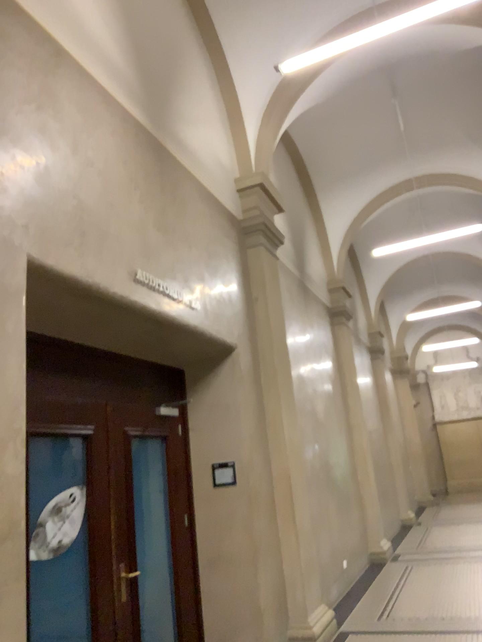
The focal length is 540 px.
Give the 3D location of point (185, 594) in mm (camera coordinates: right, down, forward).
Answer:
(-444, 2179, 4285)

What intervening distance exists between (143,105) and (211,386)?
246 centimetres

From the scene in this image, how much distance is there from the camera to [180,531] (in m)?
4.40

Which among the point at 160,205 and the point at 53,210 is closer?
the point at 53,210

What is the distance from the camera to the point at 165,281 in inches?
158

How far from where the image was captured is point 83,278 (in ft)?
10.1

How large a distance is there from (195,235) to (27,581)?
2.96 m

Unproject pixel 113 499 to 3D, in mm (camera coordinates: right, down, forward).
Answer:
(-890, 1242, 3736)

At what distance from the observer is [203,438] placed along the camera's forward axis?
4844mm

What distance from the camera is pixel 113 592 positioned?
141 inches

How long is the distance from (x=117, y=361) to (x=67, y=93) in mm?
1907

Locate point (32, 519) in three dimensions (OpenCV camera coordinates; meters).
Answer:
(-1.18, 1.13, 3.05)

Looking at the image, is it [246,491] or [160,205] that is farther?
[246,491]

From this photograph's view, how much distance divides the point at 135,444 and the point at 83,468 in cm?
62

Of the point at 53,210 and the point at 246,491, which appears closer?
the point at 53,210

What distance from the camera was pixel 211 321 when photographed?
15.4 feet

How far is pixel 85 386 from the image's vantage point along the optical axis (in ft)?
12.3

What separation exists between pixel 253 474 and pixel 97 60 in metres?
3.51

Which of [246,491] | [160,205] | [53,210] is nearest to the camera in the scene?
[53,210]

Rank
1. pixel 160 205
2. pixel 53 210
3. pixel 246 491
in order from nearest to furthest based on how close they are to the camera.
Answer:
pixel 53 210
pixel 160 205
pixel 246 491

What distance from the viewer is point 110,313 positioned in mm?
3479

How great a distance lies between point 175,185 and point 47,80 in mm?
1589

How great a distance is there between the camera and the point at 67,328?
3.46 metres
